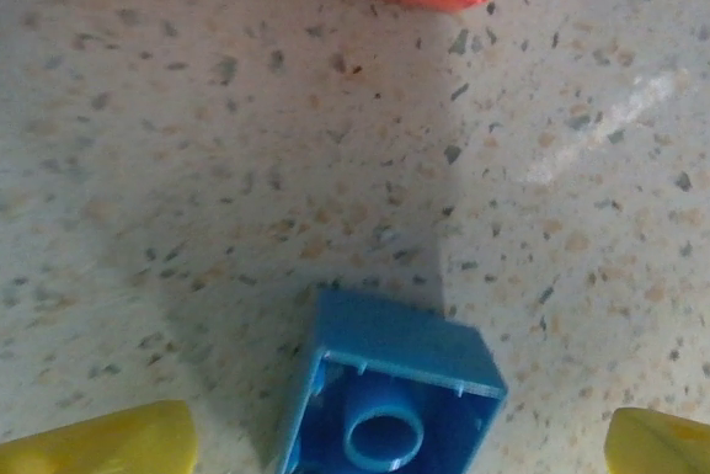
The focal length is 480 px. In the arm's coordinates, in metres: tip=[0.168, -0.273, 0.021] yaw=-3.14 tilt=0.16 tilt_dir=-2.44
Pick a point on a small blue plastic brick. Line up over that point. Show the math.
Small blue plastic brick: pixel (399, 394)
Spot straight below the gripper: (398, 431)
Offset right in the picture ~ -0.001 m
Offset up in the picture ~ 0.016 m
Picture right, in the arm's axes = (cos(yaw), sin(yaw)) = (cos(-3.14), sin(-3.14)) = (-1.000, -0.002)
Picture up, in the arm's axes = (-sin(yaw), cos(yaw)) = (0.002, -1.000)
Move = offset right * picture right + offset up * picture up = -0.001 * (-1.000, -0.002) + 0.016 * (0.002, -1.000) = (0.001, -0.016) m
Goal = tip + move = (0.168, -0.273) + (0.001, -0.016) = (0.169, -0.289) m
Distance to move = sqrt(0.001**2 + (-0.016)**2) = 0.016 m
Lined up before the move (within 0.02 m)? 0.016 < 0.02, so yes
